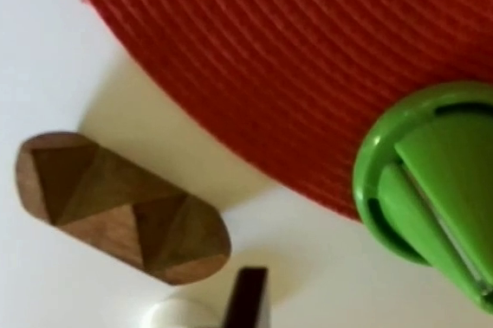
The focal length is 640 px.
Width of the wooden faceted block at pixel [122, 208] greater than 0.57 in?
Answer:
Yes.
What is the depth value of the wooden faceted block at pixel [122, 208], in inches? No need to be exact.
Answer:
8
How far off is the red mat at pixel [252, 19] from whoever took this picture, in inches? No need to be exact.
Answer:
8
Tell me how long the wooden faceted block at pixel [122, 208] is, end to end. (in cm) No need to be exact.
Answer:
7
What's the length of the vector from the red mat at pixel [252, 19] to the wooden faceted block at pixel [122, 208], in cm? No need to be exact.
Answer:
7
